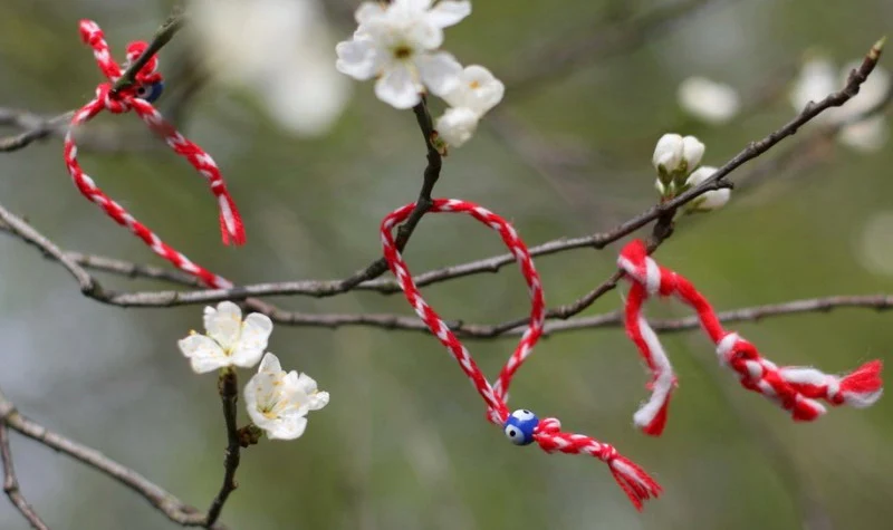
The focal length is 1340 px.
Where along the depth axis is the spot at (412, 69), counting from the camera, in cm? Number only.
28.5
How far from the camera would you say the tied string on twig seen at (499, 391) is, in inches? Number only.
13.4
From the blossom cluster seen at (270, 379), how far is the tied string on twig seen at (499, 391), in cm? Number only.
6.2
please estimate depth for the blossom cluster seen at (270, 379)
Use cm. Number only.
31.0
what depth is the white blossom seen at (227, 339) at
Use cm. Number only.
30.5
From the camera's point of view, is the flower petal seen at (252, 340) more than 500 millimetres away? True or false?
false
